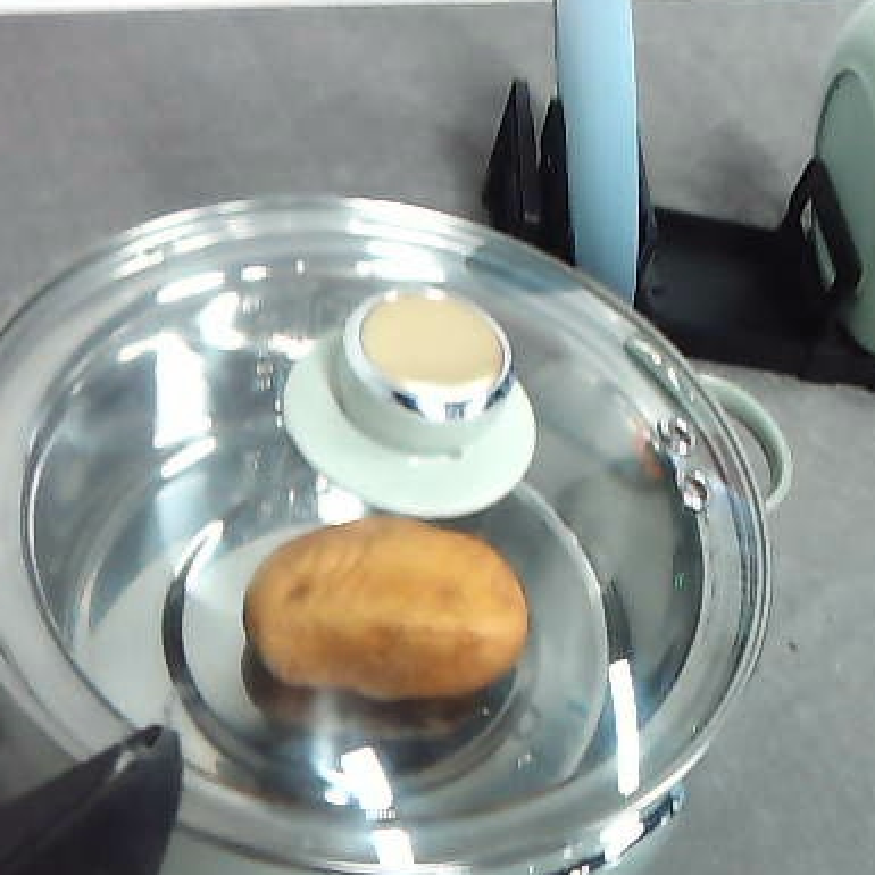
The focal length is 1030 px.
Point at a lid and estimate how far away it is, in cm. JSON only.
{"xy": [139, 448], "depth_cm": 35.1}
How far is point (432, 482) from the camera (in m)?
0.28
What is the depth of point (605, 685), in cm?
39.4
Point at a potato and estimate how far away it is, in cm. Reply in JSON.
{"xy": [380, 607], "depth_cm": 33.3}
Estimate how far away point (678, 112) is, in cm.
77.0
